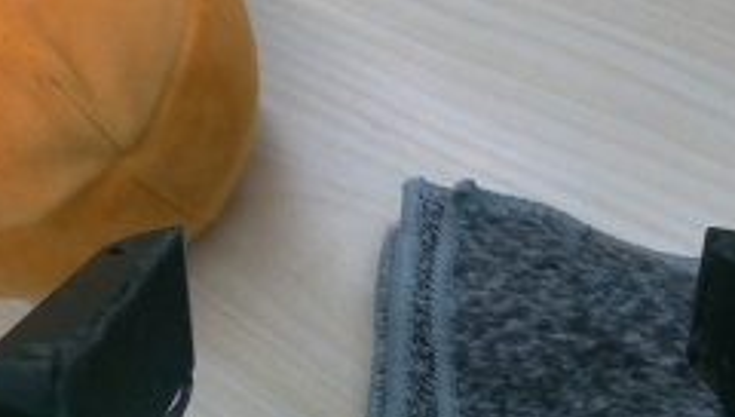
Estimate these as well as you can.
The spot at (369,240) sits 0.21 metres from the camera.
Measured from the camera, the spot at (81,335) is 0.07 metres away.
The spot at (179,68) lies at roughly 0.15 metres from the camera.
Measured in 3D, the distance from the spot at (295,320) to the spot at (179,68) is 0.08 metres.
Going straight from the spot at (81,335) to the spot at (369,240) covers 0.14 metres.
